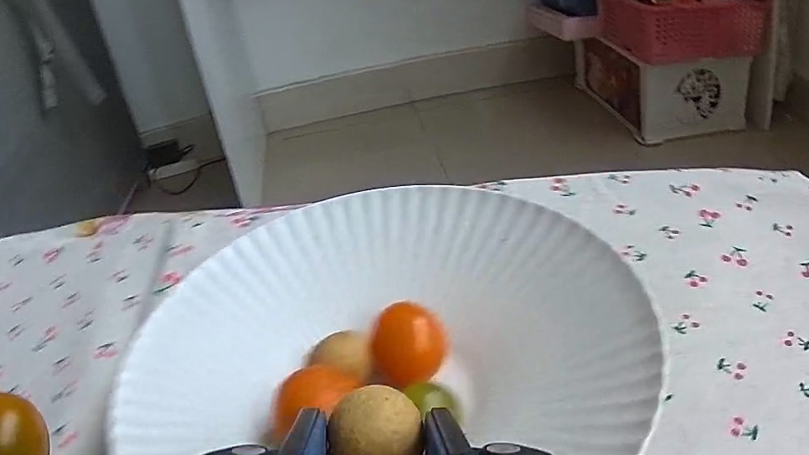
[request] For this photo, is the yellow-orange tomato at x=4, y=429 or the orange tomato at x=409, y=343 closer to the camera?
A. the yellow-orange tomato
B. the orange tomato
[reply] A.
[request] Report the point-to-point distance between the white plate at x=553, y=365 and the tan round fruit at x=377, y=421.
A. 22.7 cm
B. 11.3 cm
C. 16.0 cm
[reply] B.
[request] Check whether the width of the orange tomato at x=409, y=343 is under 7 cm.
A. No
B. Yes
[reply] B.
